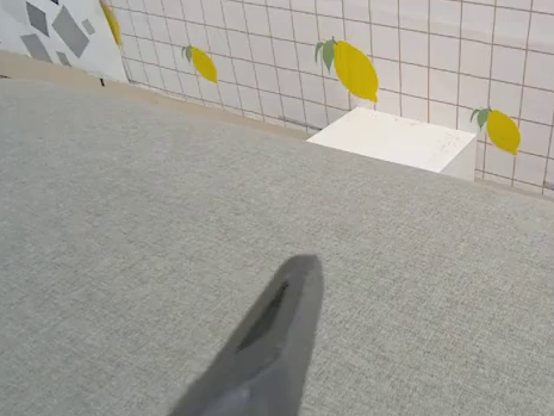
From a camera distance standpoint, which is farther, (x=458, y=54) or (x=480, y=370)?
(x=458, y=54)

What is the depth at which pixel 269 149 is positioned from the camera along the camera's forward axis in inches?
15.98

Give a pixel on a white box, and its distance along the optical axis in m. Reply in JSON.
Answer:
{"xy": [393, 140], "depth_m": 0.867}

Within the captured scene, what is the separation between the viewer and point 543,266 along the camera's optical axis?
0.26 meters

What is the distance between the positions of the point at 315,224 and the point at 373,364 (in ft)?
0.34

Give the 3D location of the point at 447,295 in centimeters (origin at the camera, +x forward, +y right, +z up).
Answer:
(25.2, 7.5, -3.9)

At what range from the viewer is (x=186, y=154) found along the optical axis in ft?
1.35

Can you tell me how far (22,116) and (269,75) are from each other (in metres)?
0.63

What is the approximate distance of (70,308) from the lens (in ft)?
0.93

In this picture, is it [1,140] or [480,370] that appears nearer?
[480,370]

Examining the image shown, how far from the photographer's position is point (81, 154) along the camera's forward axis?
420 millimetres

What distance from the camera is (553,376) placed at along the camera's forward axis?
0.20 meters

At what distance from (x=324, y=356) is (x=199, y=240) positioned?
10.8 centimetres

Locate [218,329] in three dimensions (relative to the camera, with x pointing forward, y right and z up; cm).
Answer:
(25.4, -2.3, -5.1)

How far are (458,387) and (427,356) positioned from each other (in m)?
0.02

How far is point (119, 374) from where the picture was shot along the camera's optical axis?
0.798ft

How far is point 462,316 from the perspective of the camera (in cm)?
24.0

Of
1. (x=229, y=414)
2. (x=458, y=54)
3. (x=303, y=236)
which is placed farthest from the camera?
(x=458, y=54)
